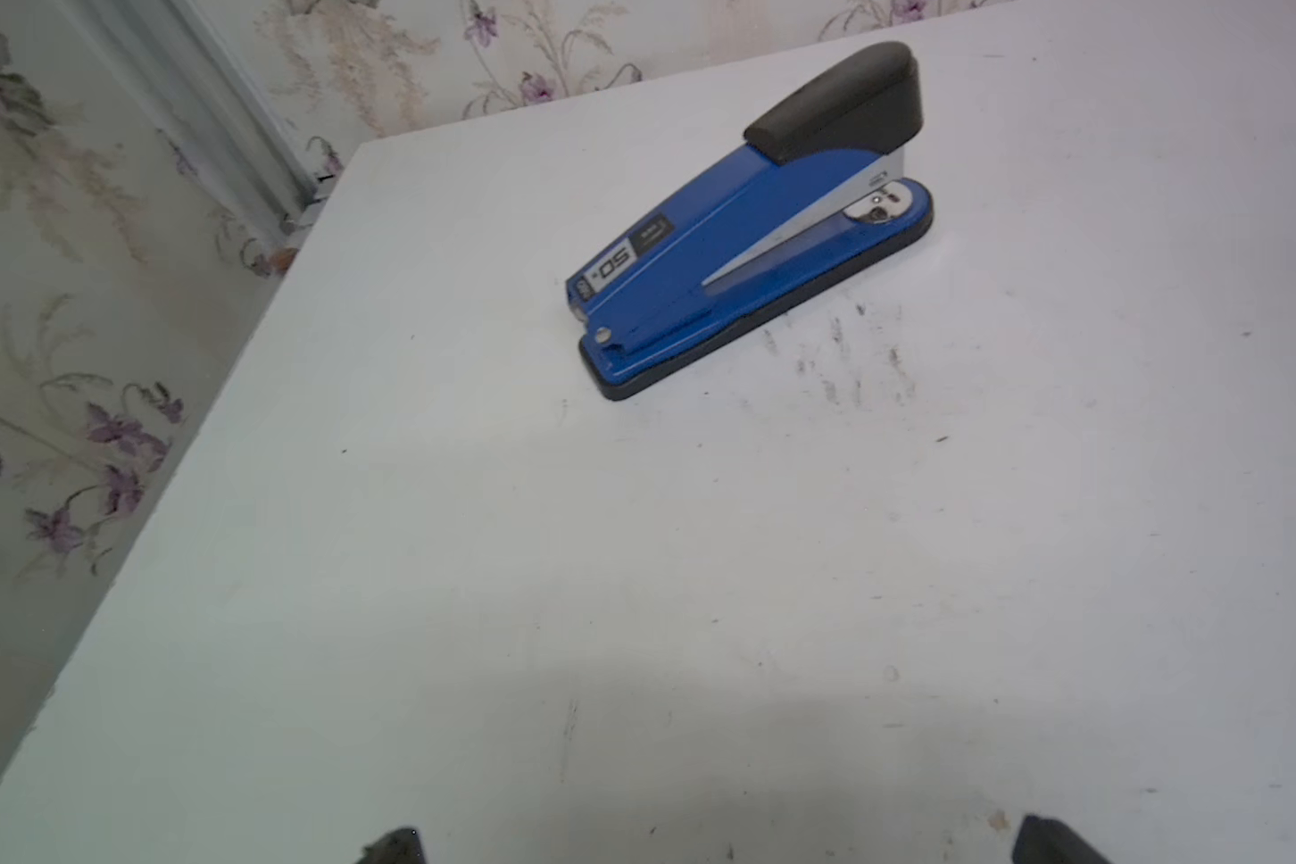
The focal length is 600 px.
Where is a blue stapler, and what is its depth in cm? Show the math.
Position in the image: (802, 205)
Edges: (576, 316), (920, 127)
Apparent span = sqrt((920 - 576)^2 + (316 - 127)^2) = 393 px
Real span ≈ 13.5 cm
Depth = focal length * real span / apparent span = 600 * 13.5 / 393 = 20.6 cm
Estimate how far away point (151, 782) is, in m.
0.18
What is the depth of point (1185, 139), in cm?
24.8
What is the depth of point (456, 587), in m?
0.20
